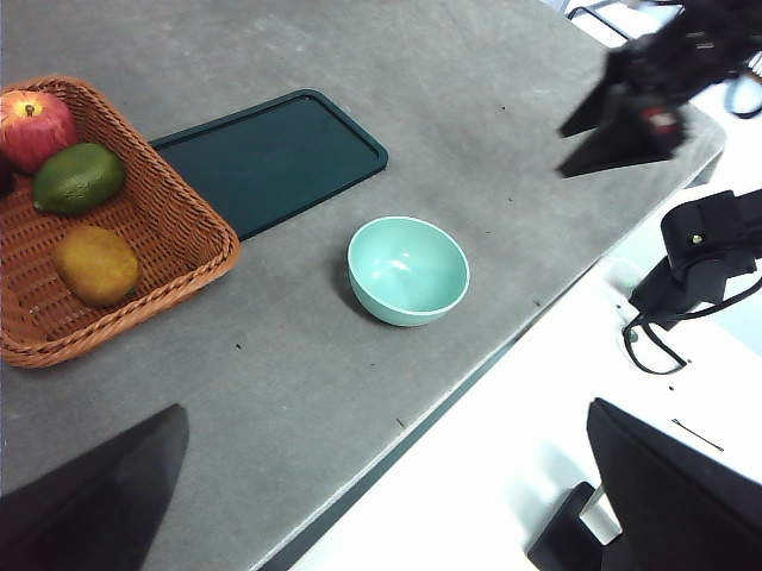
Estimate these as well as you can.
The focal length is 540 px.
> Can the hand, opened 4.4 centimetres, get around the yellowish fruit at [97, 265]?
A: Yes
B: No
B: No
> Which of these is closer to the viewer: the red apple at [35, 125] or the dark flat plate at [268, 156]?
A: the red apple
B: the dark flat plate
A: the red apple
